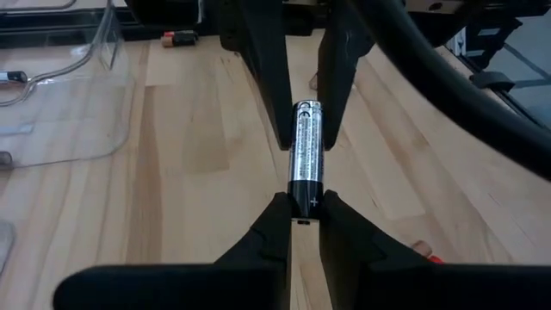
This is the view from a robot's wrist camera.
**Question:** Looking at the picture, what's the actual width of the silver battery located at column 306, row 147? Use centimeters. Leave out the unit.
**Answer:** 1.2

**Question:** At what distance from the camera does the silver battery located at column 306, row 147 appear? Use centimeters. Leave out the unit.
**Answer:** 10.8

